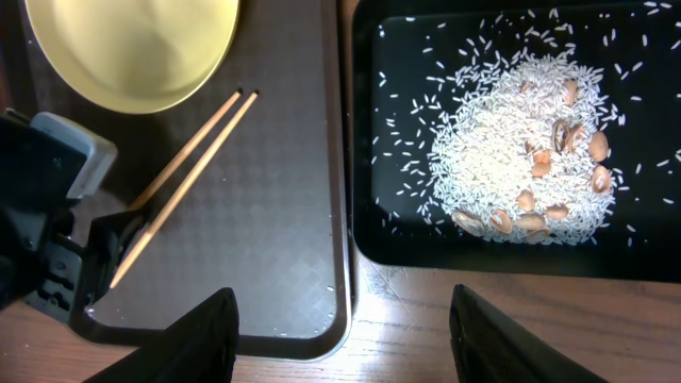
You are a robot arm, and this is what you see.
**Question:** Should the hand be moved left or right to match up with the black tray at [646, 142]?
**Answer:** right

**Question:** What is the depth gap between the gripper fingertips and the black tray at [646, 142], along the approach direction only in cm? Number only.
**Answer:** 15.8

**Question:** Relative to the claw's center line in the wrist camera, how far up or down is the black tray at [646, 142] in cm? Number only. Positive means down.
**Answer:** -0.3

